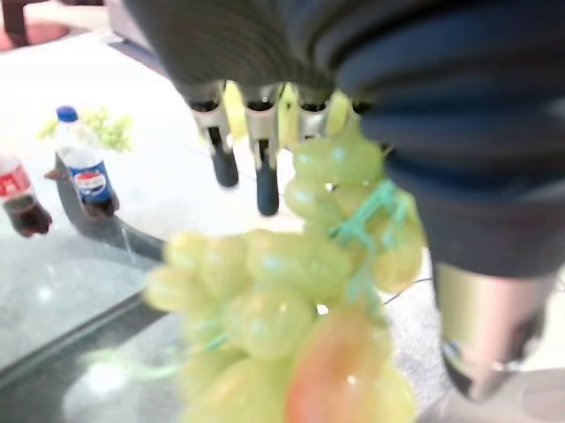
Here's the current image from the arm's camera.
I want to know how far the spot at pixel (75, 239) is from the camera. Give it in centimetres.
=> 53.2cm
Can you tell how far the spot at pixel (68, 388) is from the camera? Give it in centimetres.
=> 37.6cm
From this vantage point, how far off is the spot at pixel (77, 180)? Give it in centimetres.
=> 50.5cm
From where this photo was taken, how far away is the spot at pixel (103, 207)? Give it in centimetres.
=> 56.0cm
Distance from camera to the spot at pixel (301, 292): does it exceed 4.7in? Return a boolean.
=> False
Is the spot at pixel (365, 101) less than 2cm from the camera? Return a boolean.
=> False
